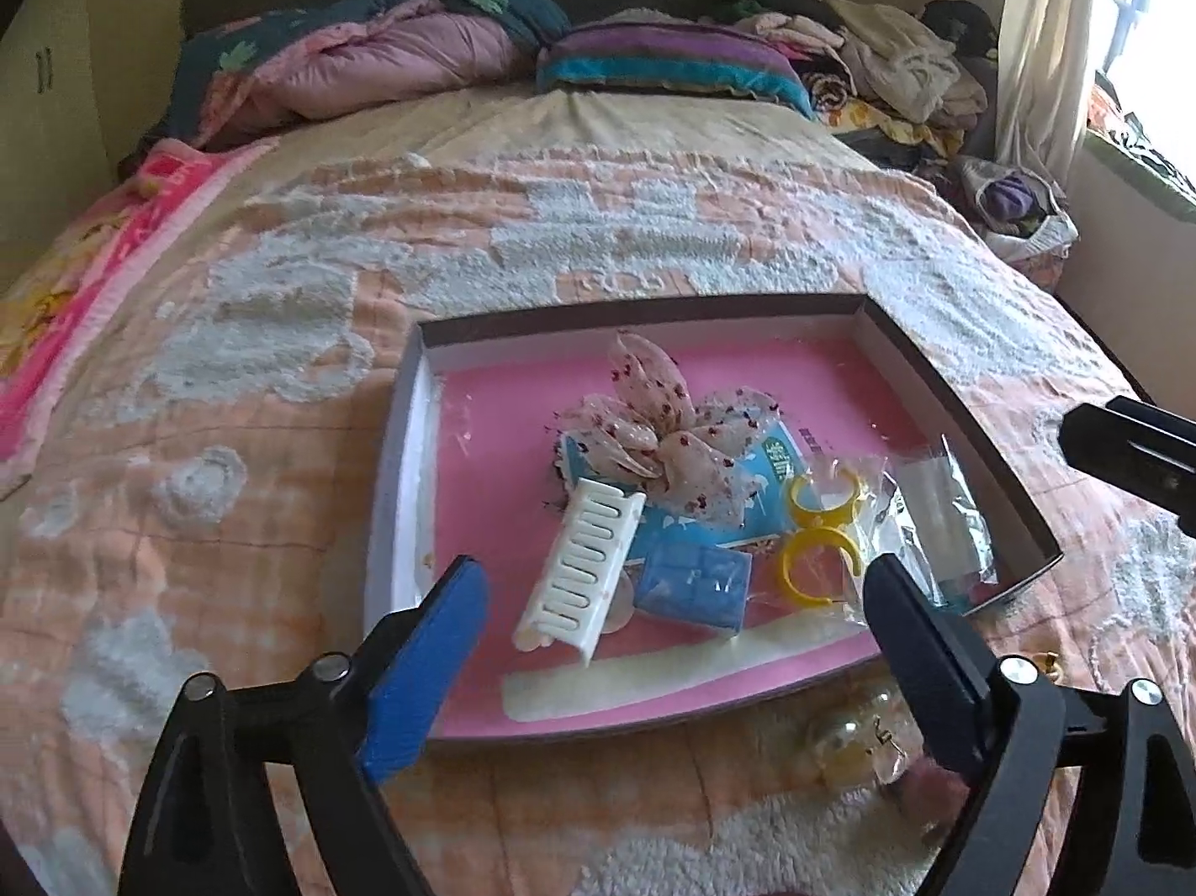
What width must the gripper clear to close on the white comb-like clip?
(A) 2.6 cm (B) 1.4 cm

A

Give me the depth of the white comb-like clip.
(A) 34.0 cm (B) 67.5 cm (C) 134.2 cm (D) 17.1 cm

D

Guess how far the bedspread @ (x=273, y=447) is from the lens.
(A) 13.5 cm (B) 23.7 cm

B

